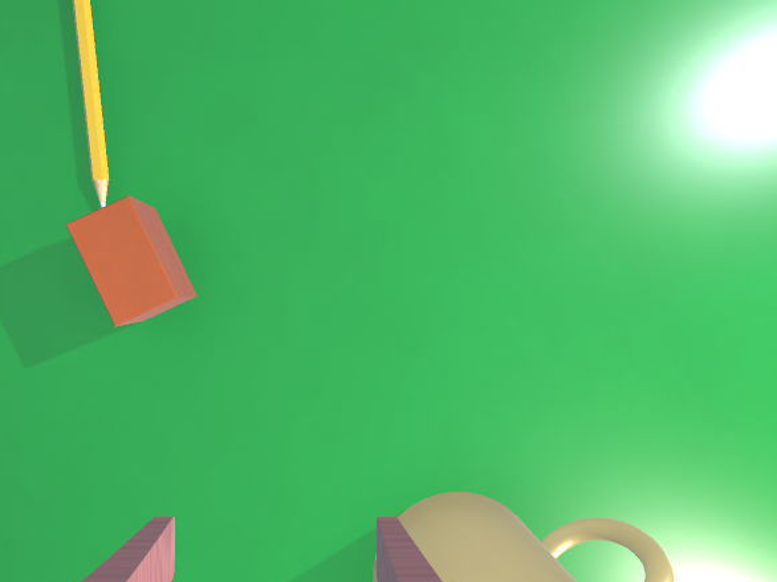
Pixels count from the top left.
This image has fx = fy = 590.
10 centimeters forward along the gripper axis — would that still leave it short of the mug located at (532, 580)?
No
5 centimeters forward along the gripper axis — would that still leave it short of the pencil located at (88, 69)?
Yes
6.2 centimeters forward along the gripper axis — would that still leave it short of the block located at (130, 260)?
Yes
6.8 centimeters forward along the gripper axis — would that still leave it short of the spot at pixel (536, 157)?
Yes
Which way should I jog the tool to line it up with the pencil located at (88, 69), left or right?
Left
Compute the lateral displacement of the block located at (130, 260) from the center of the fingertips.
69 millimeters left
